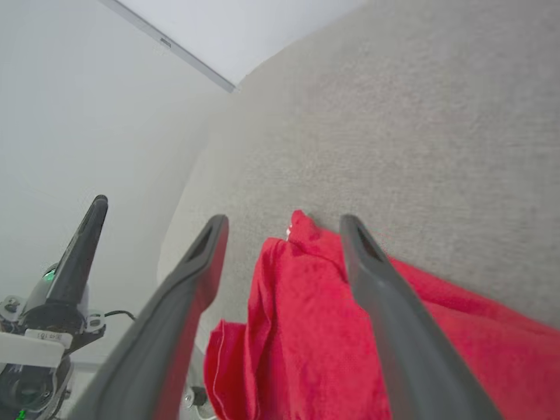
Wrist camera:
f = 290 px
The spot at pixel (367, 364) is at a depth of 16cm.
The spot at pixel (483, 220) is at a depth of 15cm.
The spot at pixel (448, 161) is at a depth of 18cm.
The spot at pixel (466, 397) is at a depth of 5cm.
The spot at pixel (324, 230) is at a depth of 23cm.
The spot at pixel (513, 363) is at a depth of 12cm.
